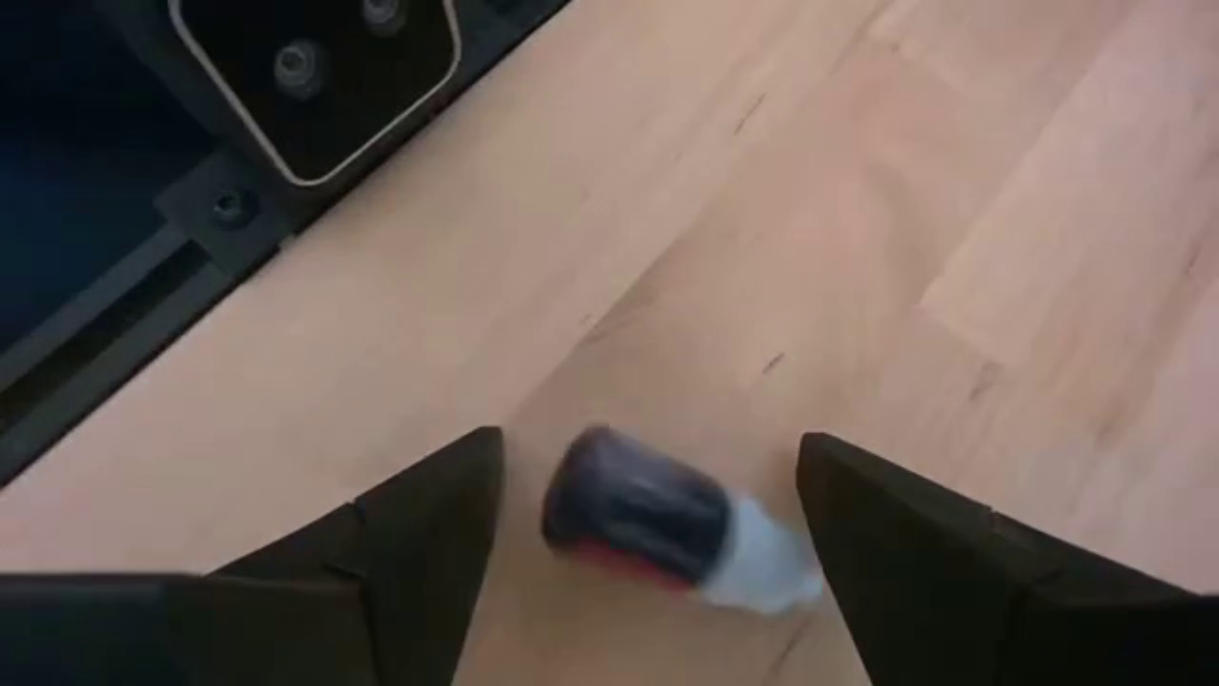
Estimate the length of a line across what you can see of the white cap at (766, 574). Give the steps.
Actual size ≈ 1.5 cm
Endpoints: (753, 610), (784, 526)
Size in pixels = √((784 − 753)² + (610 − 526)²) = 90 px
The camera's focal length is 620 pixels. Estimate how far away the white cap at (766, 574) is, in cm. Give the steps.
Distance = focal length × actual size / size in pixels = 620 × 1.5 / 90 = 10.3 cm
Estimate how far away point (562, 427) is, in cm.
11.1
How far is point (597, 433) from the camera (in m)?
0.108
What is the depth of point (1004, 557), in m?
0.062
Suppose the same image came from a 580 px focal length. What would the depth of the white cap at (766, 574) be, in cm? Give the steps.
Distance = focal length × actual size / size in pixels = 580 × 1.5 / 90 = 9.7 cm
